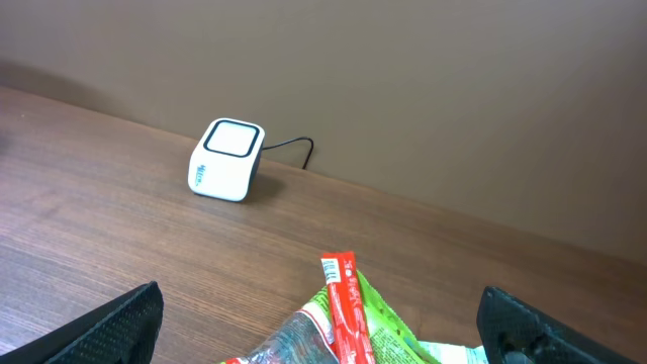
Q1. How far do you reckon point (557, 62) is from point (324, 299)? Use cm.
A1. Approx. 49.6 centimeters.

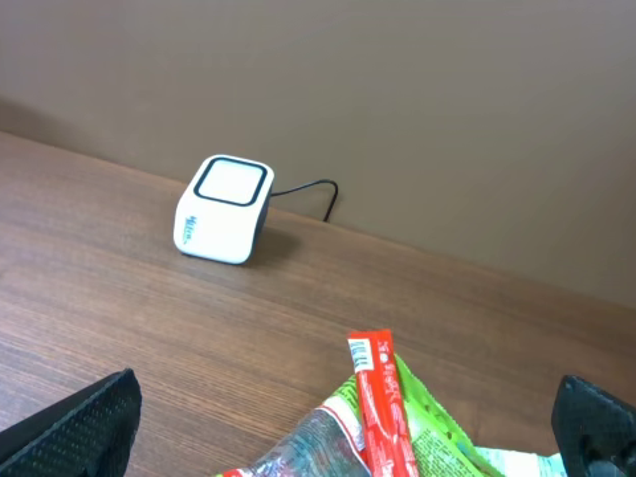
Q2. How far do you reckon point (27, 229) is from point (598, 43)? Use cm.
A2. Approx. 67.2 centimeters.

